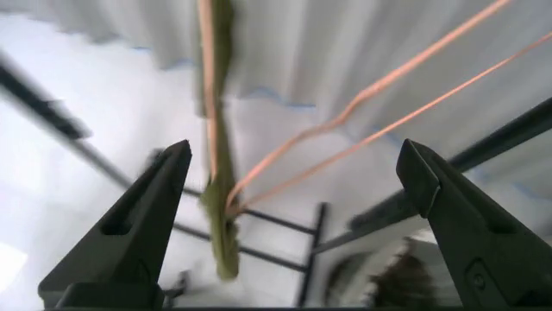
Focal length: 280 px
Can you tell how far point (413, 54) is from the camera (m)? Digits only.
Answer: 0.866
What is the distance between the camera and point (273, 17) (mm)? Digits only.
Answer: 993
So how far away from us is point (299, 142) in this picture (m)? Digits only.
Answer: 1.266
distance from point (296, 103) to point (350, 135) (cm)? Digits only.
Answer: 29.4
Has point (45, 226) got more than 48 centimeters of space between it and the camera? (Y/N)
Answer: Y
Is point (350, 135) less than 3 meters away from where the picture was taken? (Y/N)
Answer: Y
